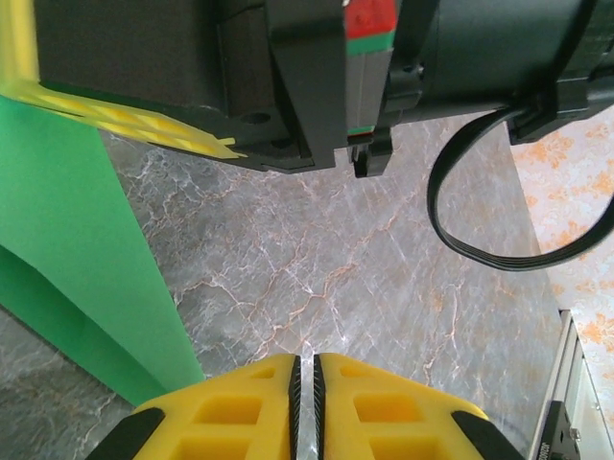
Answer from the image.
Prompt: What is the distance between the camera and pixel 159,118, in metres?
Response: 0.078 metres

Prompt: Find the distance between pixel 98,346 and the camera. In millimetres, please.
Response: 102 millimetres

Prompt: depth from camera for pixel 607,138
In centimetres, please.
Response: 49.3 centimetres

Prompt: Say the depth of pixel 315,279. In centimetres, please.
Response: 17.3 centimetres

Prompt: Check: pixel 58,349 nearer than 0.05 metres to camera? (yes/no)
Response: No

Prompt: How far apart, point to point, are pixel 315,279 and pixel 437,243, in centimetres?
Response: 14.0 centimetres

